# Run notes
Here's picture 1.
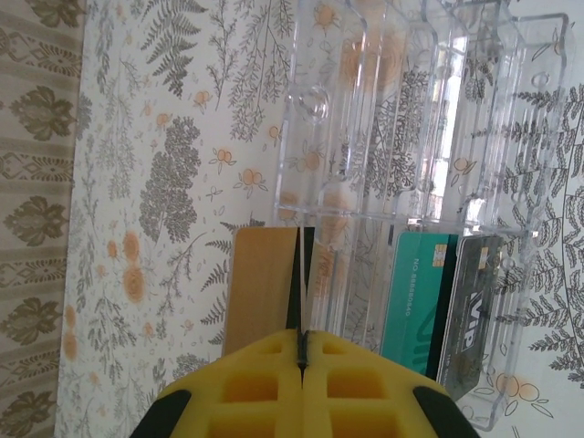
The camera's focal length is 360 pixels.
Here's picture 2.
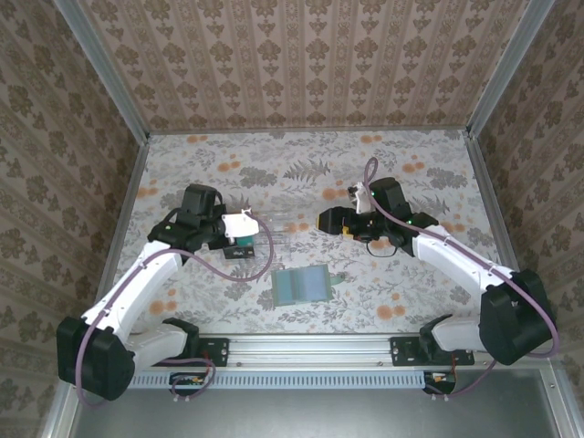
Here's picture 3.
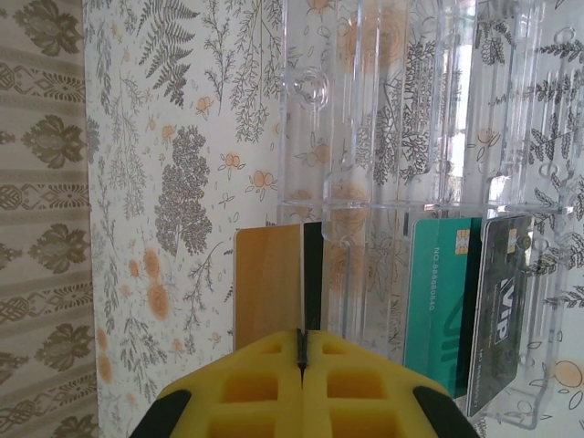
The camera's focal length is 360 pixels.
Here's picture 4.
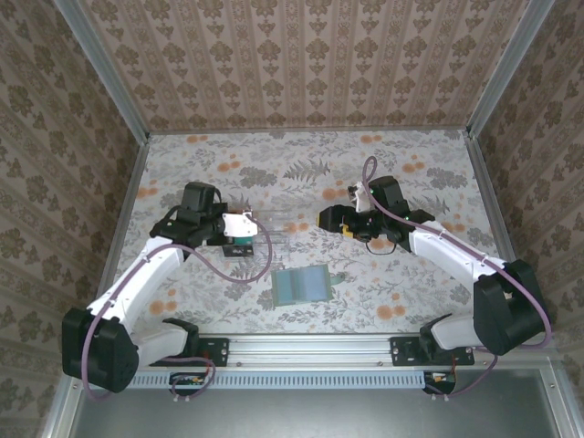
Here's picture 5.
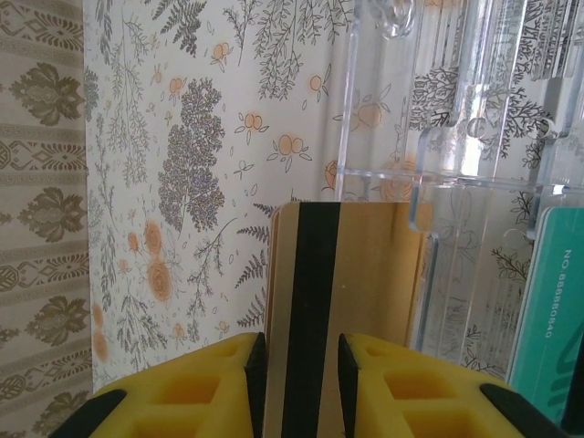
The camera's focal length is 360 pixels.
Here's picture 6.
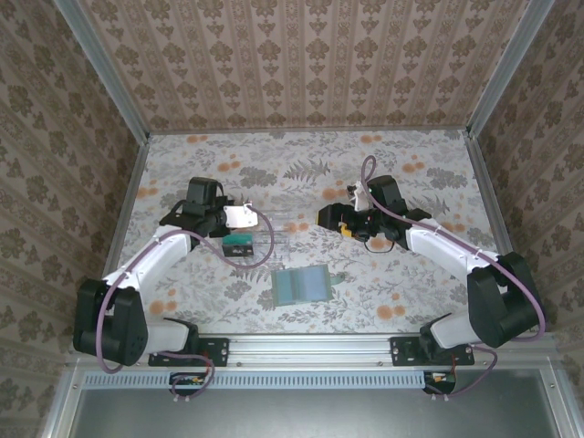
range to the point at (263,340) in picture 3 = 8 cm
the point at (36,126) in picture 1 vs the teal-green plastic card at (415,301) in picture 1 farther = the point at (36,126) in picture 1
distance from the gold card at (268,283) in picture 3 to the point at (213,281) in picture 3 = 22 cm
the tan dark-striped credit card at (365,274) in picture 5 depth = 10 cm
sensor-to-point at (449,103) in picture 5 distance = 17 cm
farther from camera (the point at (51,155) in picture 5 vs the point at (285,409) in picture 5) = the point at (51,155) in picture 5
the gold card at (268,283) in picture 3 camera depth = 12 cm
